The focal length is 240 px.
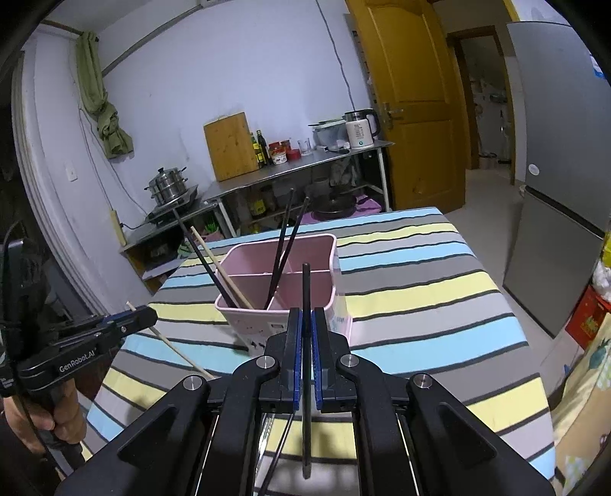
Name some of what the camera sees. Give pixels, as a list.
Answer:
- black chopstick [306, 305]

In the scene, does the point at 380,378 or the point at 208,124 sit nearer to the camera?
the point at 380,378

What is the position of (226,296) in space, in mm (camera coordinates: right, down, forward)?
(-99, 52, 285)

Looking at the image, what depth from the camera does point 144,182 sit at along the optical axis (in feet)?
4.655

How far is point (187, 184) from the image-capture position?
1533 millimetres

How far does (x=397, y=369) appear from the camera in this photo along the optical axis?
0.245 m

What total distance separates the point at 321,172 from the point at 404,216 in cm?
123.1

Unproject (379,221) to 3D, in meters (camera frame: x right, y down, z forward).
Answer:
(0.188, -0.086, 0.567)

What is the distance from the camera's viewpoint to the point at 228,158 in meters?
1.477

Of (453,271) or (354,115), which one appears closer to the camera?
(453,271)

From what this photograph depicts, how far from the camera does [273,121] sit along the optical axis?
1.459m

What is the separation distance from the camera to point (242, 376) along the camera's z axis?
0.067m

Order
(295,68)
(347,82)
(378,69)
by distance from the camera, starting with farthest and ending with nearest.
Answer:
(347,82)
(295,68)
(378,69)

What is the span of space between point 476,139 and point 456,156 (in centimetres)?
154.1

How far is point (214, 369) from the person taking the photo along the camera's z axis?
1.022 ft

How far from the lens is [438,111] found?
4.253 ft

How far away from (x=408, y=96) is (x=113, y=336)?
5.900 feet

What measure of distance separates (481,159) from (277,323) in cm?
358.1
